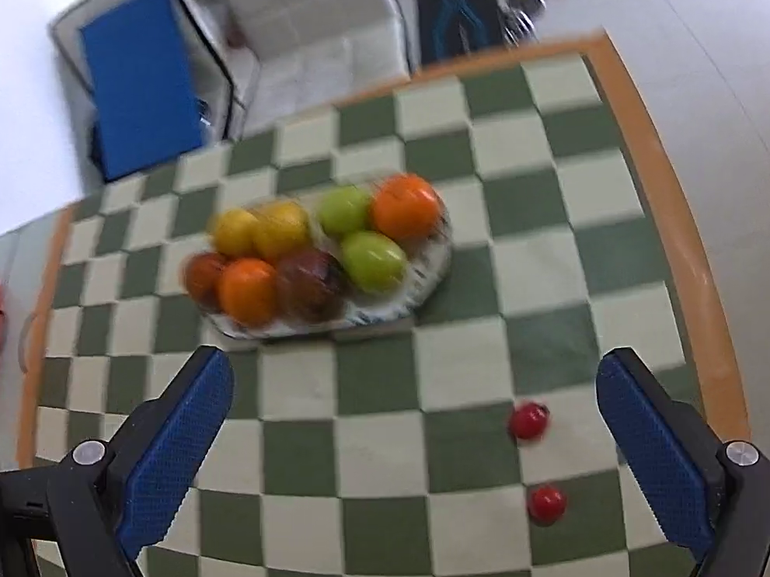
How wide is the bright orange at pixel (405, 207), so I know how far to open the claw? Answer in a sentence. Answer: The bright orange at pixel (405, 207) has a width of 61 millimetres.
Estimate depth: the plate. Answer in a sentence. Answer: Along the camera's viewing axis, the plate is 434 millimetres out.
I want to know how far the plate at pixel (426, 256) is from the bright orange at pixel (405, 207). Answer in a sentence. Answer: The distance from the plate at pixel (426, 256) to the bright orange at pixel (405, 207) is 49 millimetres.
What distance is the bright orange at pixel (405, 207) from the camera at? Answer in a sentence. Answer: Looking through the camera, the bright orange at pixel (405, 207) is about 424 millimetres away.
